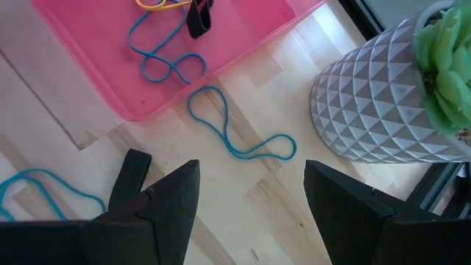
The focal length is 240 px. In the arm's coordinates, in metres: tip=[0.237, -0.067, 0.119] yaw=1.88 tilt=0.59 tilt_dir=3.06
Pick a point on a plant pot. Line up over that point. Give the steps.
Plant pot: pixel (375, 129)
Going straight down, the gripper lands at: (211, 174)
Error right in the image ≈ 0.131 m
Error up in the image ≈ 0.038 m
Image right, in the arm's axes = (cos(yaw), sin(yaw)) = (cos(1.88), sin(1.88)) = (-0.304, 0.953)
Image up, in the arm's axes = (-sin(yaw), cos(yaw)) = (-0.953, -0.304)
Move = error right × image right + error up × image up = 0.131 × (-0.304, 0.953) + 0.038 × (-0.953, -0.304) = (-0.076, 0.113) m
Goal = tip + move = (0.237, -0.067) + (-0.076, 0.113) = (0.161, 0.046) m
Length of the move = √((-0.076)² + 0.113²) = 0.136 m
Already lined up (within 0.02 m)? 0.136 ≥ 0.02, so no
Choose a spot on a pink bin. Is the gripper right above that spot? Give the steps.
Pink bin: pixel (90, 23)
Going straight down, the gripper lands at: (211, 174)
Error right in the image ≈ -0.121 m
Error up in the image ≈ 0.143 m
Image right, in the arm's axes = (cos(yaw), sin(yaw)) = (cos(1.88), sin(1.88)) = (-0.304, 0.953)
Image up, in the arm's axes = (-sin(yaw), cos(yaw)) = (-0.953, -0.304)
Move = error right × image right + error up × image up = -0.121 × (-0.304, 0.953) + 0.143 × (-0.953, -0.304) = (-0.099, -0.159) m
Goal = tip + move = (0.237, -0.067) + (-0.099, -0.159) = (0.138, -0.226) m
Length of the move = √((-0.099)² + (-0.159)²) = 0.187 m
Lined up (within 0.02 m)? 0.187 ≥ 0.02, so no
